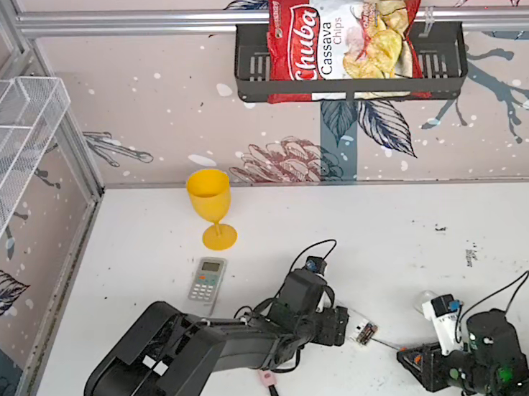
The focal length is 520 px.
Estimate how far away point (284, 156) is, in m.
1.227
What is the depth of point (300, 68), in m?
0.889
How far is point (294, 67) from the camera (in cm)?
89.0
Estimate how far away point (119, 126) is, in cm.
114.4
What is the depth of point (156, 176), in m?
1.242
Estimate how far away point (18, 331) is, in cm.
98.8
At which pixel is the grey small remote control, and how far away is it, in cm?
(208, 278), 105.9 cm
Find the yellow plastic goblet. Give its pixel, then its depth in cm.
(210, 189), 104.8 cm
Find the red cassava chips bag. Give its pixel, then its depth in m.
(319, 47), 0.885 m
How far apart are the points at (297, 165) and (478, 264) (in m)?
0.470
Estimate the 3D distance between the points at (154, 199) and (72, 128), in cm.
23.2
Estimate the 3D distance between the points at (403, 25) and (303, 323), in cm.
51.9
